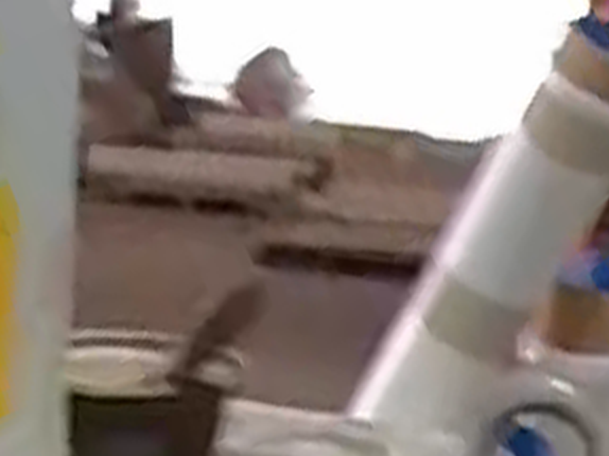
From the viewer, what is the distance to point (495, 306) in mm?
1235

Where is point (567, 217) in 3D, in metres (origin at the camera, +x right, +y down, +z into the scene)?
(0.193, -0.008, 1.189)

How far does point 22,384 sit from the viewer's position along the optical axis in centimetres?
52.6

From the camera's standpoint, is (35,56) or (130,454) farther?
(130,454)

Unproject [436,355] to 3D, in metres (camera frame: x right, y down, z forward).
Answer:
(0.103, 0.100, 1.270)

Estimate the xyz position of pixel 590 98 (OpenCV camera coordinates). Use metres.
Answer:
(0.204, -0.092, 1.149)

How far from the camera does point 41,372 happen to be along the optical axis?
54.7 cm

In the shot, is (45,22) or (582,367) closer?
(45,22)

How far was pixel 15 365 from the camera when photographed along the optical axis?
0.520 m

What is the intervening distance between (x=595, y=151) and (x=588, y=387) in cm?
19.8

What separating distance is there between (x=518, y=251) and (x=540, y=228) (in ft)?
0.093

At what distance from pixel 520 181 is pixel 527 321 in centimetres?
12.8

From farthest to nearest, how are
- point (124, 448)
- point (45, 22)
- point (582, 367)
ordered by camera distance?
point (582, 367)
point (124, 448)
point (45, 22)

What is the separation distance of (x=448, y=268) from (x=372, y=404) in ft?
0.429

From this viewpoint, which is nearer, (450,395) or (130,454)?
(130,454)

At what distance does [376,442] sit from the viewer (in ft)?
3.416

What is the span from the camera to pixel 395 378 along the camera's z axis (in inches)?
49.93

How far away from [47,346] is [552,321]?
757mm

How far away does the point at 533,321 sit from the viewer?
1.250 m

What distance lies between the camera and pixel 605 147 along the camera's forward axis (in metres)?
1.174

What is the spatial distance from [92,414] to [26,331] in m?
0.333

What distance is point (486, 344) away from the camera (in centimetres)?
127.0

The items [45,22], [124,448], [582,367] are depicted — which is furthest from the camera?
[582,367]
